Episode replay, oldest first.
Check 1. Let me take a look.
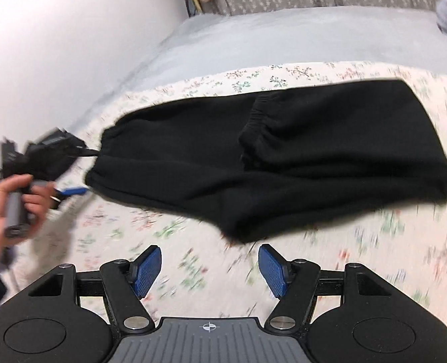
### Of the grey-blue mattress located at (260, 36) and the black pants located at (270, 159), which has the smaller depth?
the black pants

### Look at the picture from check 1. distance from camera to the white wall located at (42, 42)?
approximately 1037 millimetres

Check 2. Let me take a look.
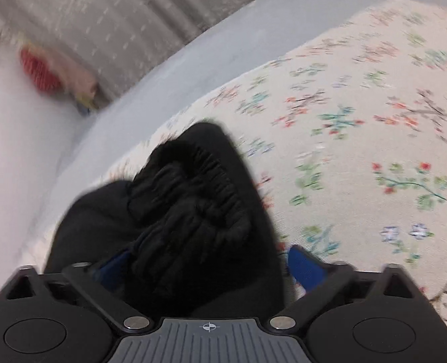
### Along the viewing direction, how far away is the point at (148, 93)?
approximately 692 millimetres

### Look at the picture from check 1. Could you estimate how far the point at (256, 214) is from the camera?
approximately 249 millimetres

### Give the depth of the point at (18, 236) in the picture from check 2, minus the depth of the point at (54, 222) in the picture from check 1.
793 millimetres

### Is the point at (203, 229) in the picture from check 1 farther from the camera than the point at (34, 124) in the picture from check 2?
no

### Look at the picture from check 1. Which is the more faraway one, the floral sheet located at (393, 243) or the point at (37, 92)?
the point at (37, 92)

